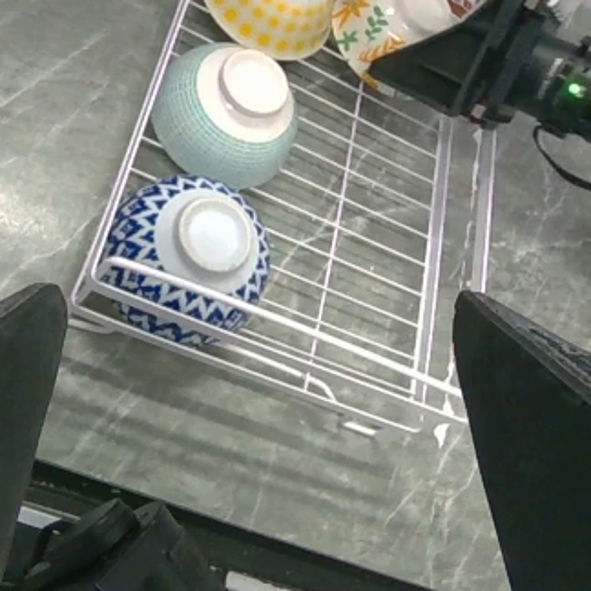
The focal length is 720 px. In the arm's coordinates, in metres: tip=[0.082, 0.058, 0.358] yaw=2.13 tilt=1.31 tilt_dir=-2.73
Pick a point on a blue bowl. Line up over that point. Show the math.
Blue bowl: pixel (225, 110)
Going straight down, the gripper lands at: (7, 447)
Offset right in the image ≈ 0.097 m
Offset up in the image ≈ 0.214 m
Image right, in the arm's axes = (cos(yaw), sin(yaw)) = (cos(2.13), sin(2.13)) = (-0.531, 0.848)
Image up, in the arm's axes = (-sin(yaw), cos(yaw)) = (-0.848, -0.531)
Move = offset right × image right + offset up × image up = 0.097 × (-0.531, 0.848) + 0.214 × (-0.848, -0.531) = (-0.233, -0.031) m
Goal = tip + move = (0.082, 0.058) + (-0.233, -0.031) = (-0.151, 0.027) m
Length of the move = √((-0.233)² + (-0.031)²) = 0.235 m
Lined up before moving (within 0.02 m)? 0.235 ≥ 0.02, so no
